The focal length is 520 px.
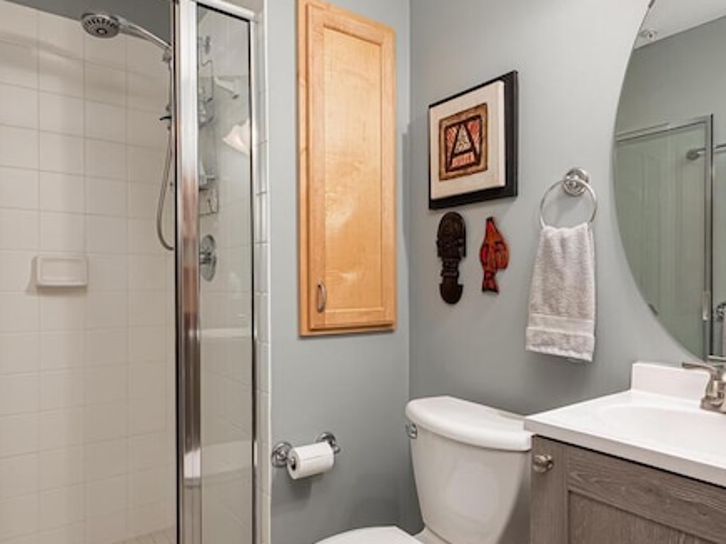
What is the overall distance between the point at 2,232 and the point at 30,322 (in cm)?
37

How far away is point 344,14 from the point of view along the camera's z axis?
71.0 inches

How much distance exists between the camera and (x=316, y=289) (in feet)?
5.64

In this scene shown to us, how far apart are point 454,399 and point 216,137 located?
1137 mm

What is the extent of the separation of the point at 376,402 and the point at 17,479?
1.48m

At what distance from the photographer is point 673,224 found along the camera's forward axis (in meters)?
1.19

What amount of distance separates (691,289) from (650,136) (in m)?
0.38

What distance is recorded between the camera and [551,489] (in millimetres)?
971

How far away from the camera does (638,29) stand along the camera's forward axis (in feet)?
4.13

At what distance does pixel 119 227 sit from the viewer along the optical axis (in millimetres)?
2347

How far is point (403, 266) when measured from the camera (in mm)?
1952

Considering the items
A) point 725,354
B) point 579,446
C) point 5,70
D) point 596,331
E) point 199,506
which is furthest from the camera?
point 5,70

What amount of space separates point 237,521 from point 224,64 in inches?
58.2

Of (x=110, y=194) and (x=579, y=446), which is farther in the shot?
(x=110, y=194)

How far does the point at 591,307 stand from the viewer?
1.30 m

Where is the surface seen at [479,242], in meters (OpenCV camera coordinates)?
(0.38, -0.09, 1.68)

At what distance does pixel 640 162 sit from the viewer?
125 centimetres

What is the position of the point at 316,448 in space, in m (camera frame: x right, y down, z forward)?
(-0.15, 0.56, 1.65)

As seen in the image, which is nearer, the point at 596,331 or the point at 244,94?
the point at 596,331

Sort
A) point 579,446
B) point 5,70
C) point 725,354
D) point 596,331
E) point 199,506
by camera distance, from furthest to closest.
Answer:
point 5,70, point 199,506, point 596,331, point 725,354, point 579,446

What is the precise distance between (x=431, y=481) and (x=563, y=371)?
0.48 metres

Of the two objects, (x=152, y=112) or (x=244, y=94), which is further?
(x=152, y=112)

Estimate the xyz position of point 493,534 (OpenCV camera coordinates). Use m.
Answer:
(0.34, 0.68, 1.31)
